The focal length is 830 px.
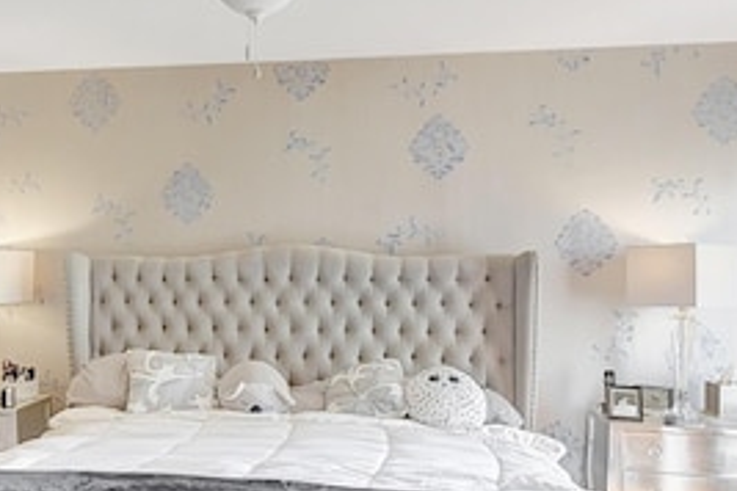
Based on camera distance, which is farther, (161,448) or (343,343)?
(343,343)

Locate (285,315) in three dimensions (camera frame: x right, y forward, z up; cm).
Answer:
(-44, 427, -37)

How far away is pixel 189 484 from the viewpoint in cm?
231

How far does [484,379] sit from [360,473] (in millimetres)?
1610

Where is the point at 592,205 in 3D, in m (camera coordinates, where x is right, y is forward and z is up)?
(1.09, 4.42, 0.19)

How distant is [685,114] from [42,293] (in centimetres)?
345

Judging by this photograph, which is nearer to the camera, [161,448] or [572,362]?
[161,448]

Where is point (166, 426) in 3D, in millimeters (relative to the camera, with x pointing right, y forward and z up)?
(-859, 3401, -769)

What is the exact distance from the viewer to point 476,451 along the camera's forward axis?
3169mm

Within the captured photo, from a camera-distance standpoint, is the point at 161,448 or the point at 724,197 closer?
the point at 161,448

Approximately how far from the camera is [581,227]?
4416 mm

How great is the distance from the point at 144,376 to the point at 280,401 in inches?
25.9

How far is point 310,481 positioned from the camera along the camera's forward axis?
2.53 metres

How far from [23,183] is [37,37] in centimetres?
95

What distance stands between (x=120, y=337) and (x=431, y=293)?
1.64 meters

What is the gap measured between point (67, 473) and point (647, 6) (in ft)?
9.87

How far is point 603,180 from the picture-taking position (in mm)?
4419

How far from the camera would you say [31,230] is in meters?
4.44

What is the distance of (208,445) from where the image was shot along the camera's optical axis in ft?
10.00

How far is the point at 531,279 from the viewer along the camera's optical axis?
13.7ft

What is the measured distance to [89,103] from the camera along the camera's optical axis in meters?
4.45
